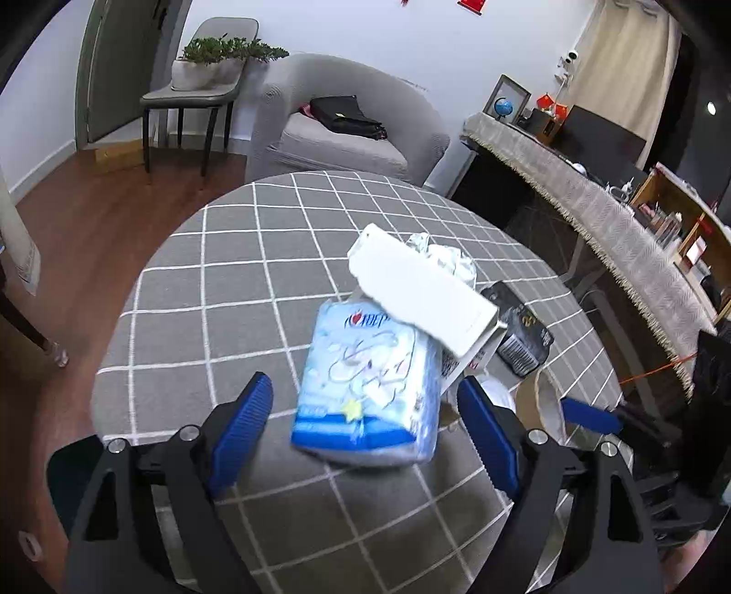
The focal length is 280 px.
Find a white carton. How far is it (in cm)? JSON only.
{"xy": [421, 293], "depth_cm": 11.0}
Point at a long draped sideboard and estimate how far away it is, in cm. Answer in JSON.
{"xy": [594, 220], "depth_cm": 66.0}
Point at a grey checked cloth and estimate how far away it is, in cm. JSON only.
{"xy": [219, 293], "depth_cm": 14.3}
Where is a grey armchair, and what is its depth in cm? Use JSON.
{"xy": [324, 142], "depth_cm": 84.7}
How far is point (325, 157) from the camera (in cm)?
88.2
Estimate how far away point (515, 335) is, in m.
0.18
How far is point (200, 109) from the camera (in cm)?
109.1
